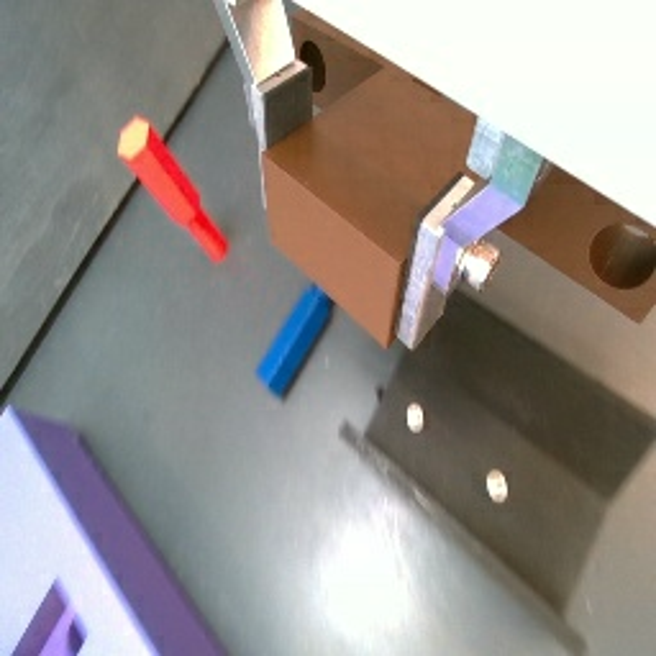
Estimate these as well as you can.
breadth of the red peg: 2.1cm
